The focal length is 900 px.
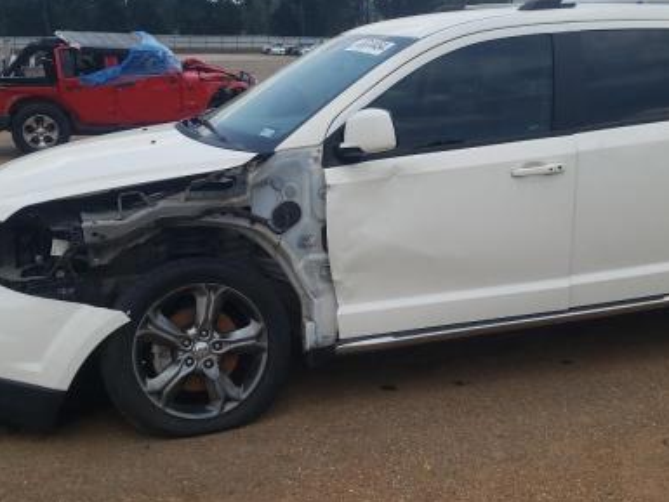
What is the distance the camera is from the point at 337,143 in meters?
3.87

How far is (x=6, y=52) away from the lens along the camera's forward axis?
14.7 meters

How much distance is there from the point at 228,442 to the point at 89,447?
0.57 m

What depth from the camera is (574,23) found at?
13.9ft

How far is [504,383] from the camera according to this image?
441cm

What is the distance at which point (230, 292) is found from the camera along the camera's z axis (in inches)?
152

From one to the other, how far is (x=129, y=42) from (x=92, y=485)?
40.8 ft

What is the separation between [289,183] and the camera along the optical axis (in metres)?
3.87

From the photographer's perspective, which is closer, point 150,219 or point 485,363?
point 150,219

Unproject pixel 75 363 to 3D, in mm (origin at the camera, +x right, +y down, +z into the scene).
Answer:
(-1030, 448, 3728)

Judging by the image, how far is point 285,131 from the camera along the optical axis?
3.98 metres

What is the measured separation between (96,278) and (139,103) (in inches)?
437

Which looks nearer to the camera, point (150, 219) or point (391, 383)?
point (150, 219)

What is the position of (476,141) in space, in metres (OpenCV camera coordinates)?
(0.65, -0.50, 4.02)

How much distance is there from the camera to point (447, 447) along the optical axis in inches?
148

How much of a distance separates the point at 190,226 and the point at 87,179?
0.46 m

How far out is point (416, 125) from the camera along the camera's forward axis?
399 cm

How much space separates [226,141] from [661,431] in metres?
2.33

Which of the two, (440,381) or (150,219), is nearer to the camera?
(150,219)

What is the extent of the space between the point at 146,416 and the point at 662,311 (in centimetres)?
320

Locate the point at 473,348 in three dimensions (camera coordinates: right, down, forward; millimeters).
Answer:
(767, 536, 4933)
